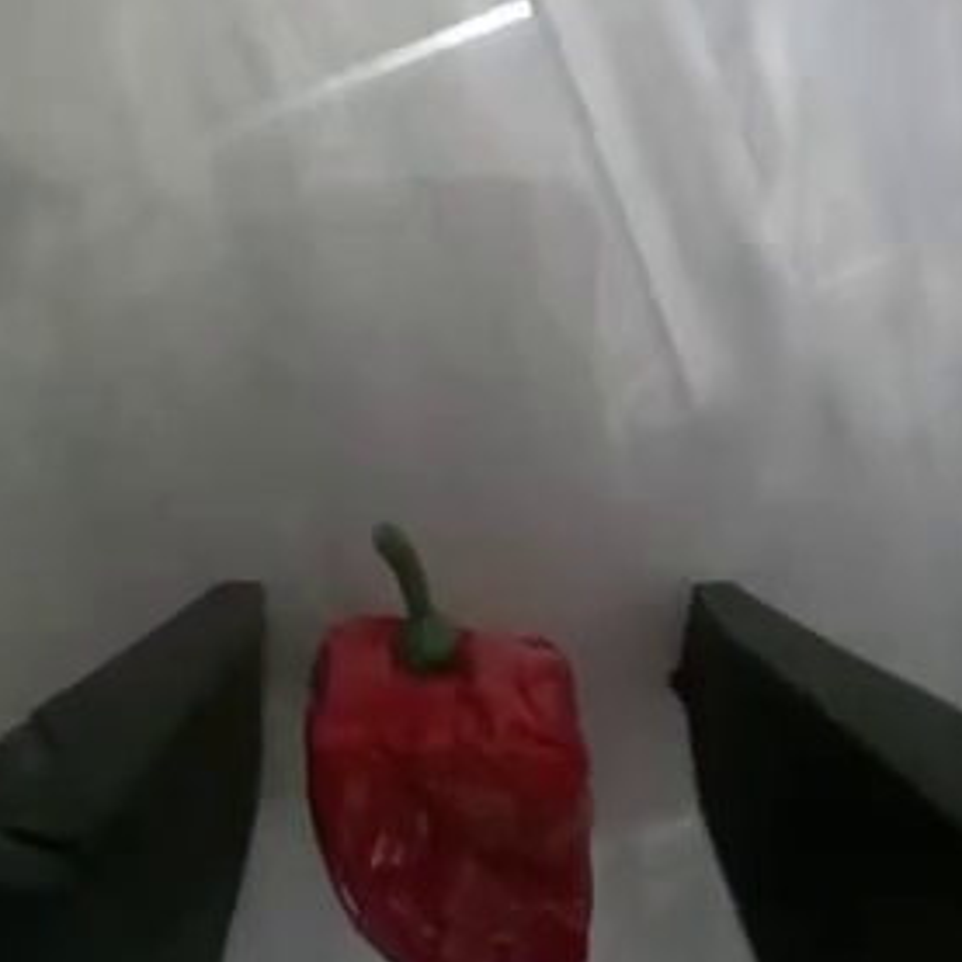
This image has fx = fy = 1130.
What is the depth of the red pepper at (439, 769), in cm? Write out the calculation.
Real size ≈ 2.4 cm
Edge pixels: (307, 769), (588, 769)
Size in the image = 588 - 307 = 281 px
Depth = focal length * real size / size in the image = 1130 * 2.4 / 281 = 9.7 cm
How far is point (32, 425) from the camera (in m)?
0.10
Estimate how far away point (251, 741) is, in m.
0.09
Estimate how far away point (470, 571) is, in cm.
10.4
